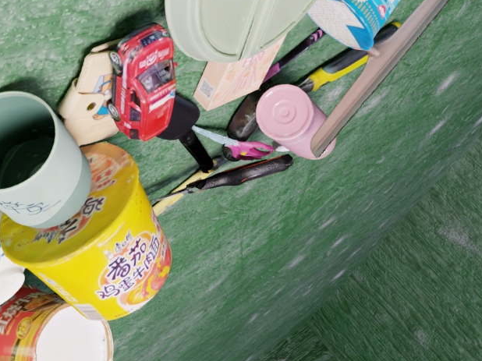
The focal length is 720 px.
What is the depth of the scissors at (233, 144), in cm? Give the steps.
Edges: (192, 129), (273, 150)
Real size across the line of sight: about 10.3 cm
Size in pixels = sqrt((273 - 192)^2 + (150 - 129)^2) = 84 px
Depth = focal length * real size / size in pixels = 720 * 10.3 / 84 = 88.3 cm
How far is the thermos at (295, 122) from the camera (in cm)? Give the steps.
Edges: (291, 84), (291, 152)
Real size across the line of sight: about 8.4 cm
Size in pixels = 152 - 84 = 68 px
Depth = focal length * real size / size in pixels = 720 * 8.4 / 68 = 88.9 cm
